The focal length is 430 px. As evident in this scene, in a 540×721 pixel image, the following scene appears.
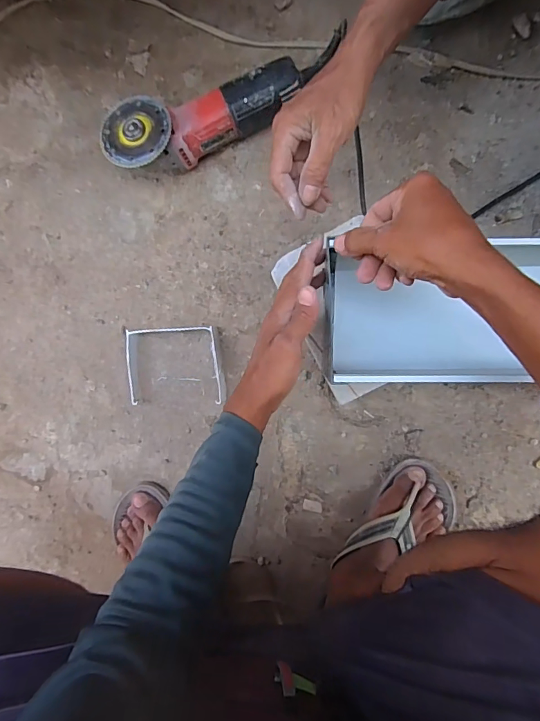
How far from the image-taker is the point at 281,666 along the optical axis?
357mm

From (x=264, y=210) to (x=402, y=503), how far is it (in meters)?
0.442

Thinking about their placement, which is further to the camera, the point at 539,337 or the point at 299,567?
the point at 299,567

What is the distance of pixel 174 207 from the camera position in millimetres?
634

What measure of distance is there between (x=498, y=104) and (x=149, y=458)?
0.686 metres

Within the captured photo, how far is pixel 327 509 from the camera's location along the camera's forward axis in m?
0.617

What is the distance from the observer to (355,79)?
1.254 feet

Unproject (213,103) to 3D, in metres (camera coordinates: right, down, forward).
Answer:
(-0.072, -0.328, 0.559)

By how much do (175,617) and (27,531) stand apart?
1.477 feet

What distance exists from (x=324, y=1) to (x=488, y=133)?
28.0cm

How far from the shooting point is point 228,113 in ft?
1.836

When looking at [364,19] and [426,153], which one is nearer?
[364,19]

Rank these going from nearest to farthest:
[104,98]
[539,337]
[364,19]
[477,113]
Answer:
[539,337] < [364,19] < [477,113] < [104,98]

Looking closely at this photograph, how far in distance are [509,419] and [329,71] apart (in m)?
0.472

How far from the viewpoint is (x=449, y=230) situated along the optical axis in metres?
0.325

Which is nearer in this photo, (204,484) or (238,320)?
(204,484)

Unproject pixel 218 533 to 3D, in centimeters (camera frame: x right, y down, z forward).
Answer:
(-4.5, 14.9, 37.0)

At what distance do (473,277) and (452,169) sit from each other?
13.90 inches

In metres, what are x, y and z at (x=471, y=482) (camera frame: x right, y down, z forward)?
(0.281, 0.170, 0.593)

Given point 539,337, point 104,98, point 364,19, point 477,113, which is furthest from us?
point 104,98

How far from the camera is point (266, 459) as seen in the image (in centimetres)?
62.4

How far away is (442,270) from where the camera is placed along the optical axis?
32.4 centimetres

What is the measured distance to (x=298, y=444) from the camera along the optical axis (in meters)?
0.619
